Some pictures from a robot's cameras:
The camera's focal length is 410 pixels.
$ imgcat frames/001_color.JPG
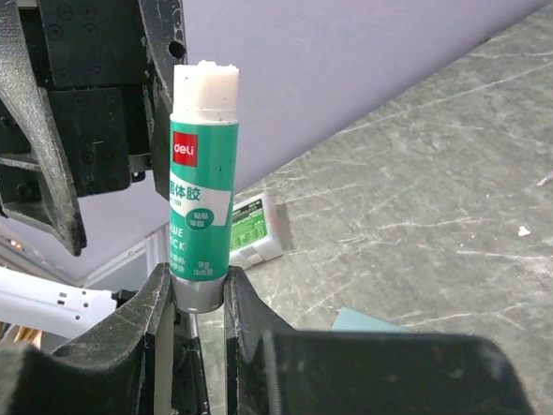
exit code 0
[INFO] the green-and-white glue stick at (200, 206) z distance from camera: 117 mm
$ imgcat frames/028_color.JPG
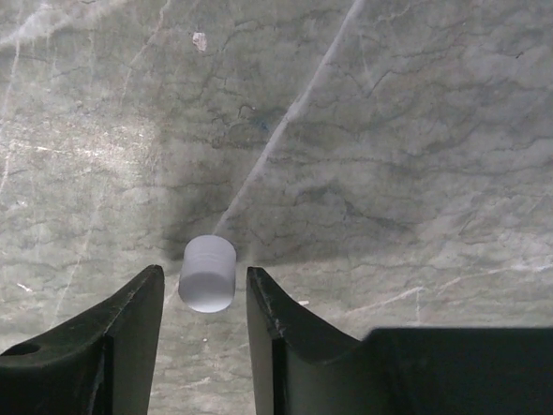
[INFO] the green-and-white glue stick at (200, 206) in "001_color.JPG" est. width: 19 mm
